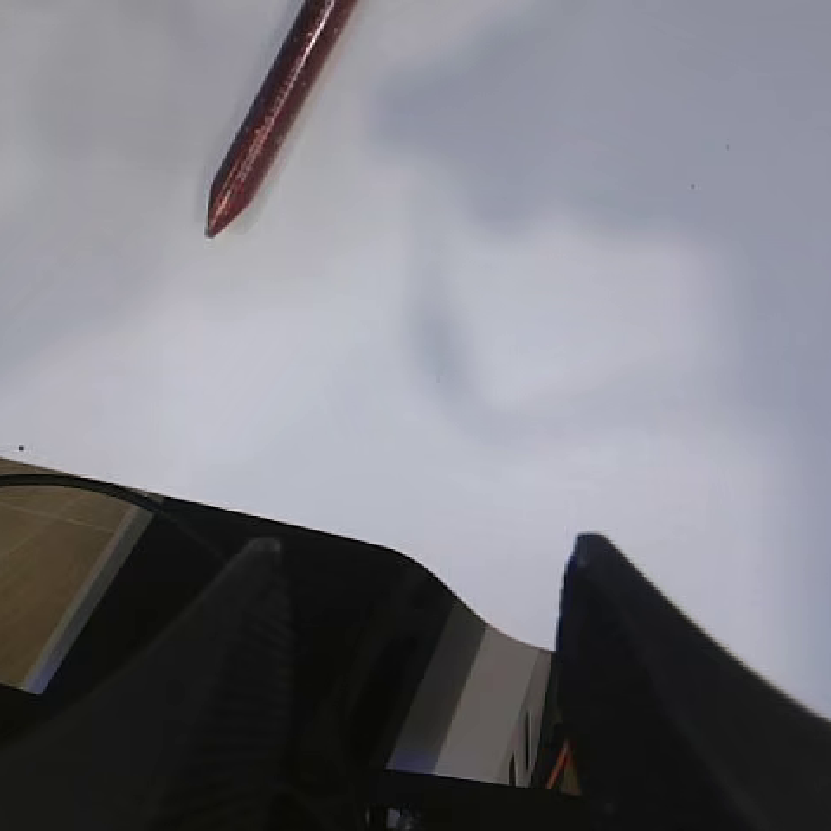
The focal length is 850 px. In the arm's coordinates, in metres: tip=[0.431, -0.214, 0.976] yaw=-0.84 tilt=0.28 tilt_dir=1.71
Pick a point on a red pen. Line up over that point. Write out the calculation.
Red pen: pixel (314, 33)
Spot straight below the gripper: (530, 318)
Offset right in the image ≈ -0.074 m
Offset up in the image ≈ 0.091 m
Image right, in the arm's axes = (cos(yaw), sin(yaw)) = (cos(-0.84), sin(-0.84)) = (0.667, -0.745)
Image up, in the arm's axes = (-sin(yaw), cos(yaw)) = (0.745, 0.667)
Move = offset right × image right + offset up × image up = -0.074 × (0.667, -0.745) + 0.091 × (0.745, 0.667) = (0.018, 0.116) m
New position = tip + move = (0.431, -0.214) + (0.018, 0.116) = (0.449, -0.098) m
Distance to move = √(0.018² + 0.116²) = 0.117 m
Lined up to begin with (within 0.02 m)? 0.117 ≥ 0.02, so no
